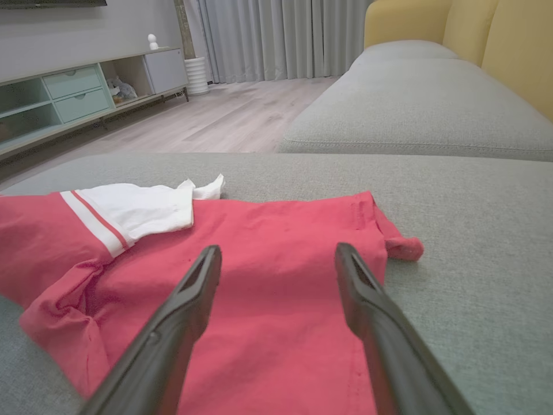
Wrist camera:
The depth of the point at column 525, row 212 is 230 mm.
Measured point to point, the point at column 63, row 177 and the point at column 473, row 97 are 816 mm apart.
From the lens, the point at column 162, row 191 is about 257 mm away.
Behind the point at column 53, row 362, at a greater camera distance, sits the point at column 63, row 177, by 274 mm.
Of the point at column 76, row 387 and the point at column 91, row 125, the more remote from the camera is the point at column 91, row 125.
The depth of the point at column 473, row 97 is 639 mm.
